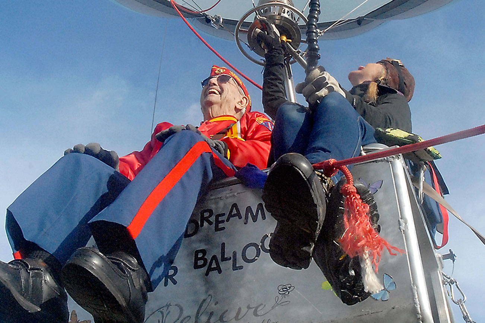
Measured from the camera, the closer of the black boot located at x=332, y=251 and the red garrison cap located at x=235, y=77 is the black boot.
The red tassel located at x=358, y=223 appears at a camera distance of 5 ft.
